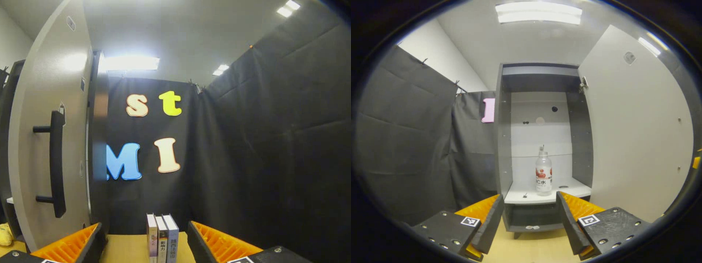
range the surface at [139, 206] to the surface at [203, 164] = 22.1 inches
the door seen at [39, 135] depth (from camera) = 6.4 inches
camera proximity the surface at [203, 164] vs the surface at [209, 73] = the surface at [203, 164]
